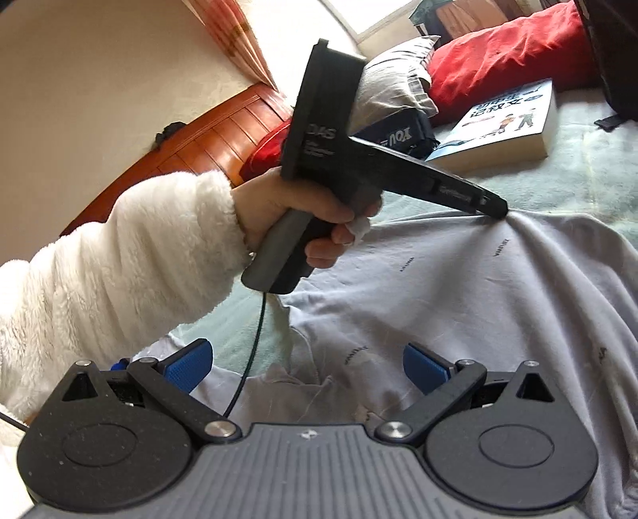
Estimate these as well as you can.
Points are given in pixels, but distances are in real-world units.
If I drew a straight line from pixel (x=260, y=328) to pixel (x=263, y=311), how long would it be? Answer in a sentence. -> A string stretched from pixel (x=260, y=328) to pixel (x=263, y=311) would measure 3.1 cm.
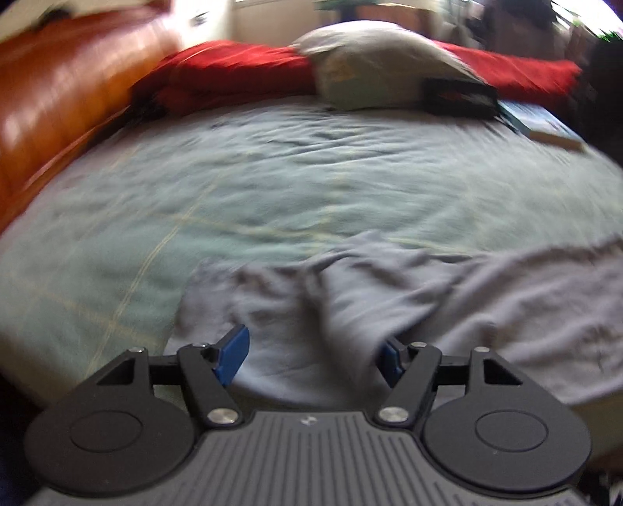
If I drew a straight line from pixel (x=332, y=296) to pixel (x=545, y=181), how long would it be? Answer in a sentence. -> A string stretched from pixel (x=332, y=296) to pixel (x=545, y=181) would measure 39.3 cm.
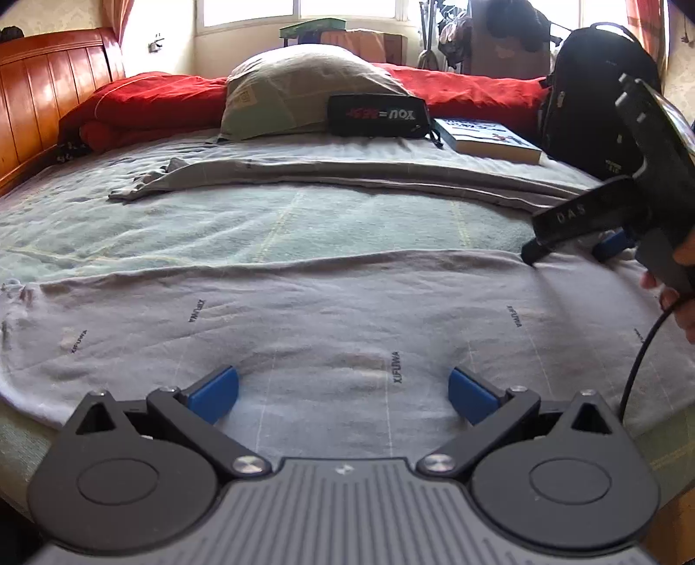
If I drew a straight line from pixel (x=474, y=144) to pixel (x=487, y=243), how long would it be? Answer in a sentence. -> A string stretched from pixel (x=474, y=144) to pixel (x=487, y=243) would measure 36.4 cm.
